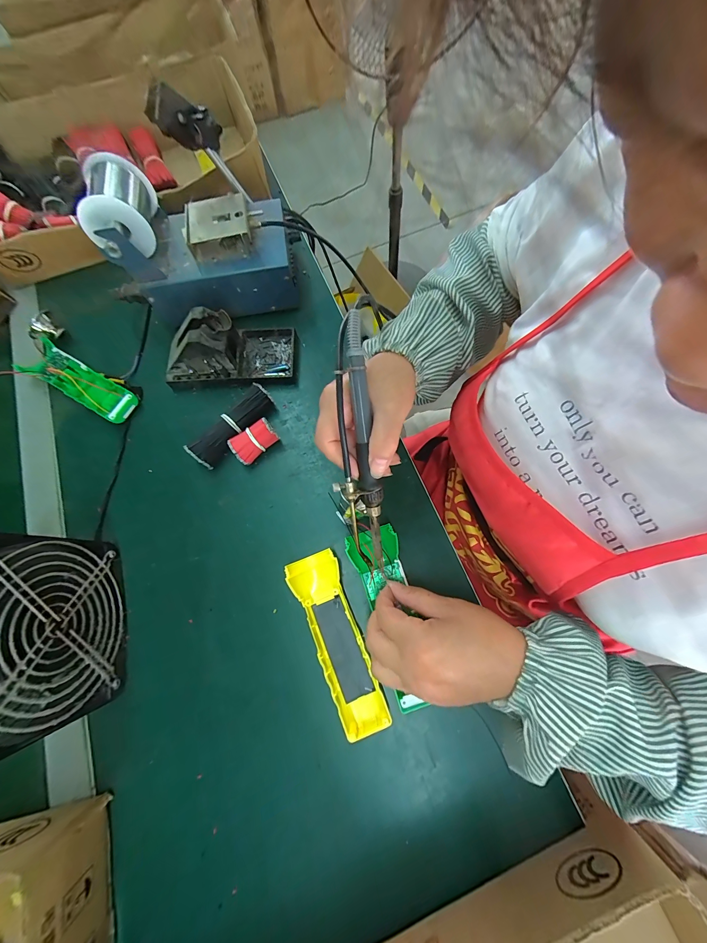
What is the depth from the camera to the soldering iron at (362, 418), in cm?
24.8
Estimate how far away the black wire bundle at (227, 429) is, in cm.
36.2
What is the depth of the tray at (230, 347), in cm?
37.2
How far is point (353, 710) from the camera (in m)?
0.288
